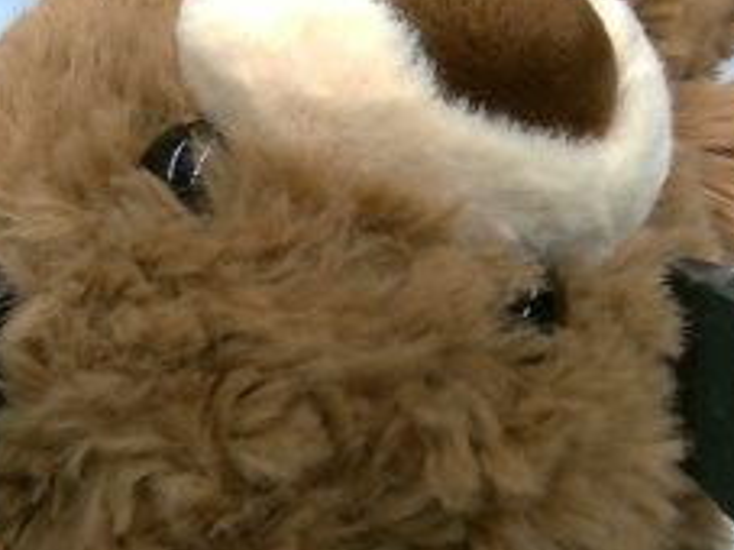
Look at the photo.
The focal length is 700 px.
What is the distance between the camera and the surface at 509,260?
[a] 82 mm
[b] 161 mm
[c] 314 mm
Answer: a
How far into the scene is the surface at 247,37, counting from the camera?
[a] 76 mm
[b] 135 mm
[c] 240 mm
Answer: a
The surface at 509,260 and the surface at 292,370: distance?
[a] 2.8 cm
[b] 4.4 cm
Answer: a
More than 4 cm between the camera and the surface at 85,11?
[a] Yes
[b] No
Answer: a
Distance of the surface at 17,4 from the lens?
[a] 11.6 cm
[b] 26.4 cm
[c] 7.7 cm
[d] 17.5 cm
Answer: b
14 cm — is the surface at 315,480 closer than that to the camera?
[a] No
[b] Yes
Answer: b
